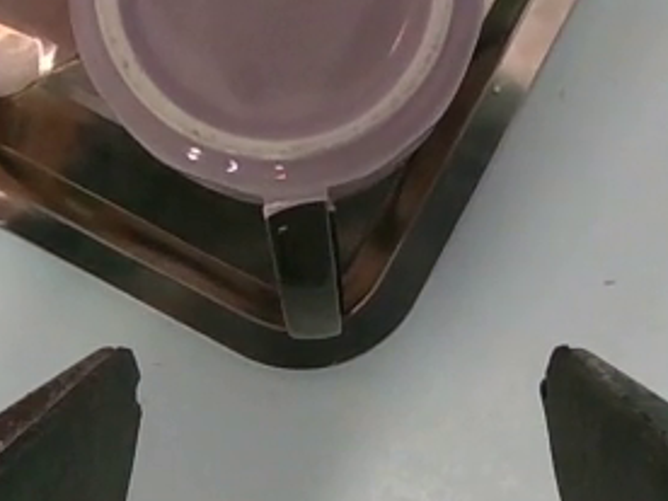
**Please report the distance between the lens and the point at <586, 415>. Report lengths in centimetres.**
12.5 cm

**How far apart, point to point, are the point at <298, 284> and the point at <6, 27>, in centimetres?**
9.2 cm

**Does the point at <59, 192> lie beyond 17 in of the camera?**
no

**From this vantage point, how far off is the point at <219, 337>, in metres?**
0.262 m

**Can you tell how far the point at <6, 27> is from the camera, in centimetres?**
22.4 cm

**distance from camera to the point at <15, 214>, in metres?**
0.262 m

